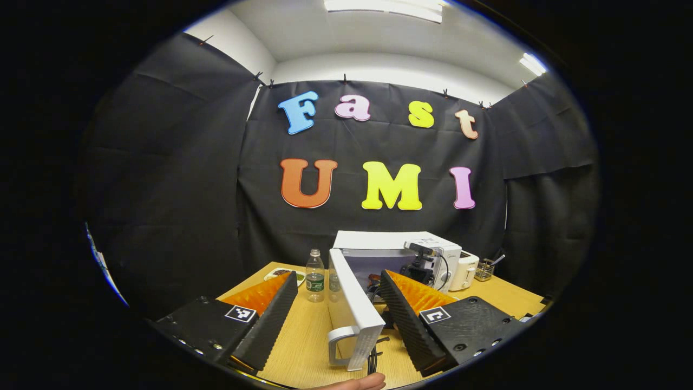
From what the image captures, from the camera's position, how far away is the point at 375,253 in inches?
17.24

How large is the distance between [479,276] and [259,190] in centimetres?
115.0

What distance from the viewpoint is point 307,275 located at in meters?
0.456

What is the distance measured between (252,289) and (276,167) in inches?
33.21

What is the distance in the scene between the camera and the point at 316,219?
2.743ft

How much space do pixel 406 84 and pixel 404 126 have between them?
44.9 cm

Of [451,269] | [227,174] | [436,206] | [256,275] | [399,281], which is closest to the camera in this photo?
[399,281]

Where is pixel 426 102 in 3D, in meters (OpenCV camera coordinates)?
(0.562, -0.728, 0.915)

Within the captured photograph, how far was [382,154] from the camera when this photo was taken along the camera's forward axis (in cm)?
89.7

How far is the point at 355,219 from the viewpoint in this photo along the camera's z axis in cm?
84.6

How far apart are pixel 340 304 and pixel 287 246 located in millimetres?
655

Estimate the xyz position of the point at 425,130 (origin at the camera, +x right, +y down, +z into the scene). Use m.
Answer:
(0.495, -0.462, 0.903)

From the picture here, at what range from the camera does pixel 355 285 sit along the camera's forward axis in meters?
0.235

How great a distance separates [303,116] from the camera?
0.892 m

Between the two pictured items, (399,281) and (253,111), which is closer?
(399,281)

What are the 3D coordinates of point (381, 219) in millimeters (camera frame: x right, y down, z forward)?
(189, 126, 846)

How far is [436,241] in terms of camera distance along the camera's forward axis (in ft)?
1.605

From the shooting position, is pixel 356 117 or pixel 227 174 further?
pixel 356 117

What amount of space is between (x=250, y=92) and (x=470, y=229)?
1.615 meters

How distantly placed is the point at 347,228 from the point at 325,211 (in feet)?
0.466

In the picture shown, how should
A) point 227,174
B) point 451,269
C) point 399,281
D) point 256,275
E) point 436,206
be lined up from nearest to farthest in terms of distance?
point 399,281, point 451,269, point 256,275, point 227,174, point 436,206

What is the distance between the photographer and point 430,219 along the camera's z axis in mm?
827

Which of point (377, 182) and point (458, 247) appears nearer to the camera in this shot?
point (458, 247)
